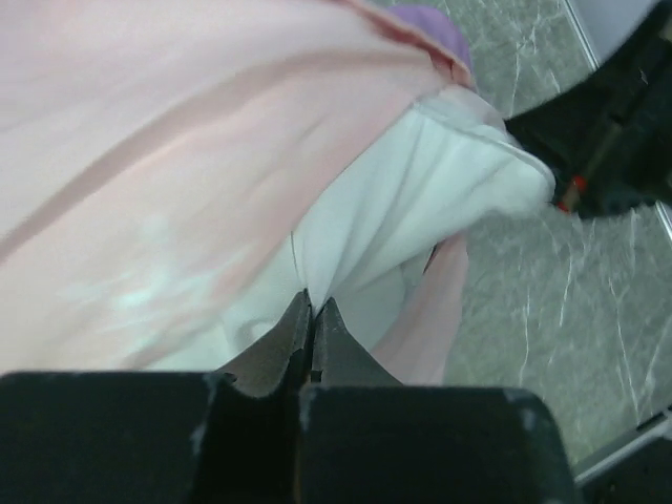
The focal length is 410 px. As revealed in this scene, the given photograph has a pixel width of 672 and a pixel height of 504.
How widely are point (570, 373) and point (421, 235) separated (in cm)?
37.4

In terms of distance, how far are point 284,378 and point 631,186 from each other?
0.634 feet

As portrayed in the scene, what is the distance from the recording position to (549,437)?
1.23 inches

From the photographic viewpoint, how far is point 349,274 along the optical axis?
16.4 cm

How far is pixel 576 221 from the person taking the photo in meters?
0.478

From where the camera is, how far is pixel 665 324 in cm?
48.6

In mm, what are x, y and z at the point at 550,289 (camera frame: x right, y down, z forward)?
(243, 39, 458)

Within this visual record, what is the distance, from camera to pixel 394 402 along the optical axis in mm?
33

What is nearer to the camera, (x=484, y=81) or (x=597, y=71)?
(x=597, y=71)

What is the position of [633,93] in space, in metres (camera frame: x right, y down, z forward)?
(0.132, -0.071, 0.180)

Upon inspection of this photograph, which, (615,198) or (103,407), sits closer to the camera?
(103,407)

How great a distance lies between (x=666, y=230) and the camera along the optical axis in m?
0.505

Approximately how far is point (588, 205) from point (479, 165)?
0.210ft

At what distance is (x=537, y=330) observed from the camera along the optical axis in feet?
1.470

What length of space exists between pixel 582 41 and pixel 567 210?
43.8cm

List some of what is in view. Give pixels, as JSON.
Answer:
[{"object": "pink pillowcase", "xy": [158, 158]}]

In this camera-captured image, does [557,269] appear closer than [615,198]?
No

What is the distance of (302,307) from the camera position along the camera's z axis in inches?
5.06
